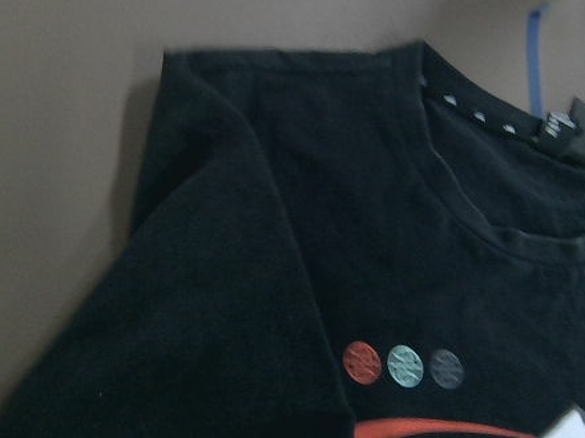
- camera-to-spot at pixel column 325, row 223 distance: 29.7cm.
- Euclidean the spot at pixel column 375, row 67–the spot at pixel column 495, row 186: 9.6cm.
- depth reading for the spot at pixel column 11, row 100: 25.6cm.
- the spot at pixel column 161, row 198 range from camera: 26.7cm.
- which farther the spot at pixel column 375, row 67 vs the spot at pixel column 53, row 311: The spot at pixel column 375, row 67.
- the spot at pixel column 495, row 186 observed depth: 34.8cm.
